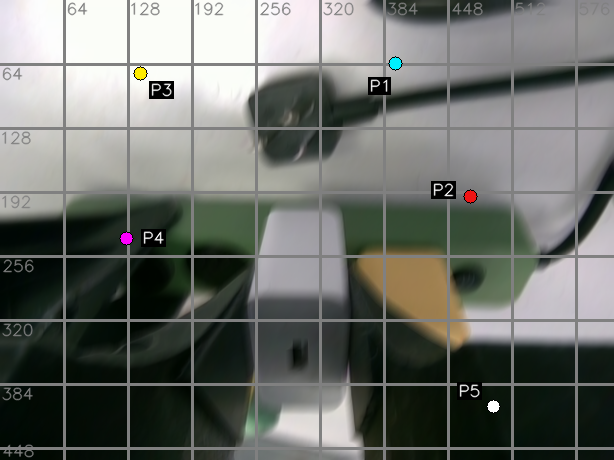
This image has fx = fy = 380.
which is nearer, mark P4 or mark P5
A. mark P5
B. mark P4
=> A
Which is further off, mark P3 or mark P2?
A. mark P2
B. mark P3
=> A
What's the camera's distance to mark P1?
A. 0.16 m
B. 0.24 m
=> A
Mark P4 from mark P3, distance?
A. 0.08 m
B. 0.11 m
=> A
